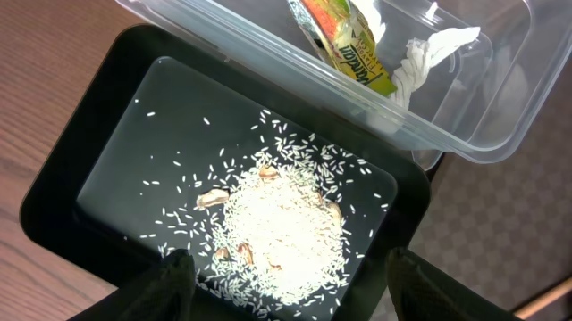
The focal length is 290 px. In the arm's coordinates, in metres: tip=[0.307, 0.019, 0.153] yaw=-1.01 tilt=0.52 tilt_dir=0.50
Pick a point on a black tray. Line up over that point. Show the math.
Black tray: at (76, 228)
Where the gripper would land: (280, 210)
Error right in the image ≈ -0.178 m
Error up in the image ≈ -0.018 m
Image right, in the arm's axes = (cos(yaw), sin(yaw)) = (cos(-1.01), sin(-1.01)) = (0.532, -0.847)
Image up, in the arm's axes = (-sin(yaw), cos(yaw)) = (0.847, 0.532)
Move = error right × image right + error up × image up = -0.178 × (0.532, -0.847) + (-0.018) × (0.847, 0.532) = (-0.110, 0.141) m
Target = tip + move = (0.307, 0.019) + (-0.110, 0.141) = (0.197, 0.160) m
Length of the move = √((-0.110)² + 0.141²) = 0.179 m
Lined up already (within 0.02 m)? 0.179 ≥ 0.02, so no
